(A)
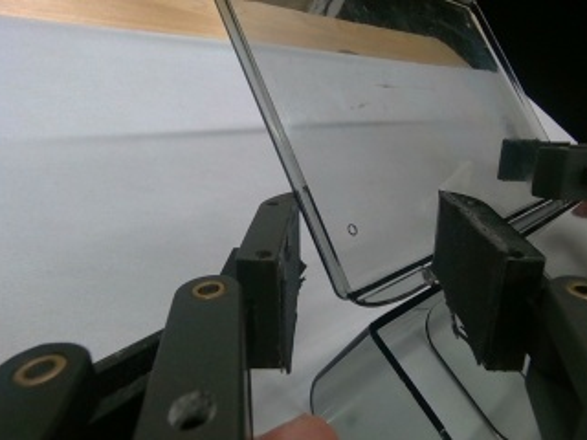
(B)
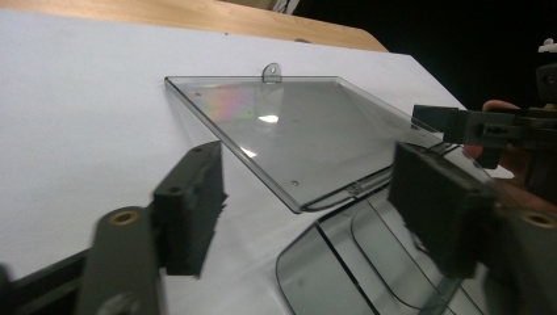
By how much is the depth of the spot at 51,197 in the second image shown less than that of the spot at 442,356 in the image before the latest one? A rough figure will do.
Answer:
4 centimeters.
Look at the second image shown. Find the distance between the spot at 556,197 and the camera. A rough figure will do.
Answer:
22 centimeters.
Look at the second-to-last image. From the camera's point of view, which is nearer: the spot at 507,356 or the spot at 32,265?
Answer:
The spot at 507,356.
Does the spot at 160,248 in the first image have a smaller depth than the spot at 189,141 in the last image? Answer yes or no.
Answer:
Yes.
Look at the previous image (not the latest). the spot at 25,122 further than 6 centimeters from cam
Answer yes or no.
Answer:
Yes.
